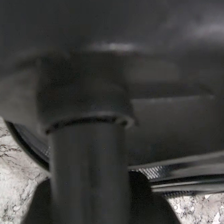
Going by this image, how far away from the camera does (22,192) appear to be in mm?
221

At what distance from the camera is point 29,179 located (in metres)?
0.226

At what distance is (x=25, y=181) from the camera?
22.5cm

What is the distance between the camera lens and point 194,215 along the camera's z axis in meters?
0.258

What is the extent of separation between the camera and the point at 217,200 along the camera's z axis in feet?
0.884
